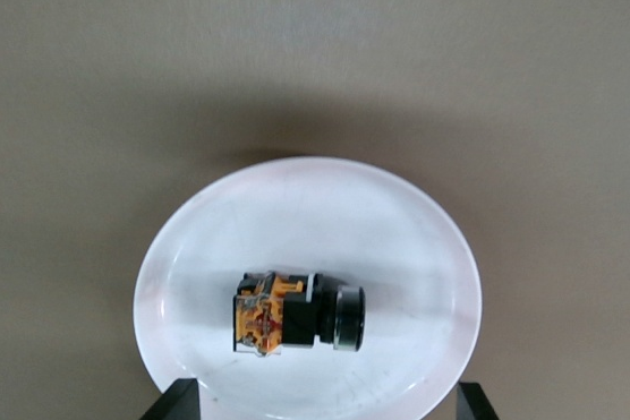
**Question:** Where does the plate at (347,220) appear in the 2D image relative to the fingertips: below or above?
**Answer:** above

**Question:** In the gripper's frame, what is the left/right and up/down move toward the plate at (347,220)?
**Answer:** right: 0.4 cm, then up: 5.8 cm

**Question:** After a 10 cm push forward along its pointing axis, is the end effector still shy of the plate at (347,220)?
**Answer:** nope

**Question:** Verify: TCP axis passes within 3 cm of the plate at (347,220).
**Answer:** nope

